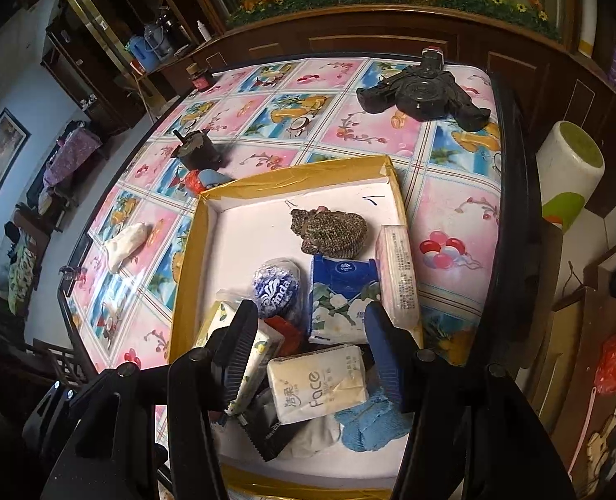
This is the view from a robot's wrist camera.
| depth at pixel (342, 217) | 22 cm |
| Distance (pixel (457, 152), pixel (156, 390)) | 34 cm |
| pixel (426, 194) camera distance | 25 cm |
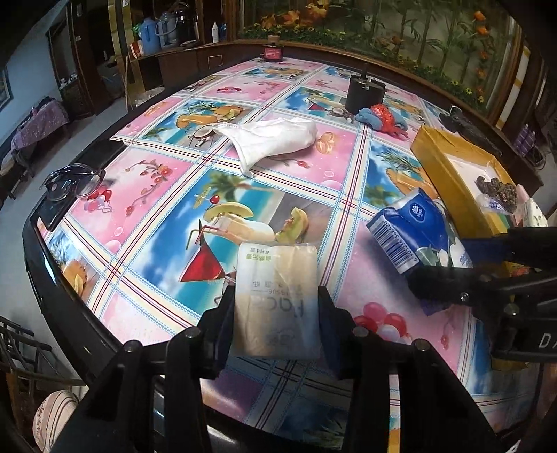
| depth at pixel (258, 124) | 21 cm |
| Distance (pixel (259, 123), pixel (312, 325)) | 20 cm |
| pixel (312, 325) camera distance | 10 cm |
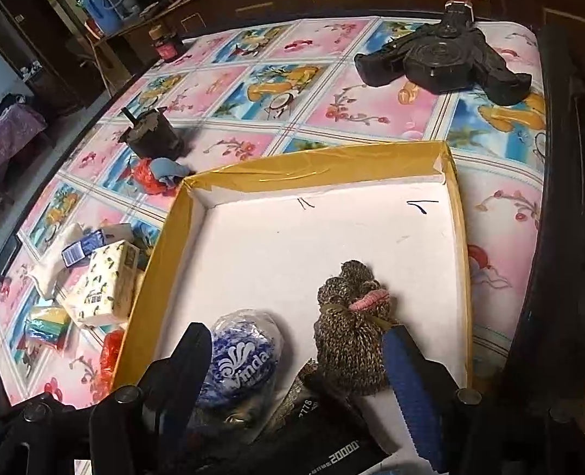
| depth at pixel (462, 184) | 24 cm |
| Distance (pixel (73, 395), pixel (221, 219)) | 24 cm |
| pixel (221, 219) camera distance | 31 cm |
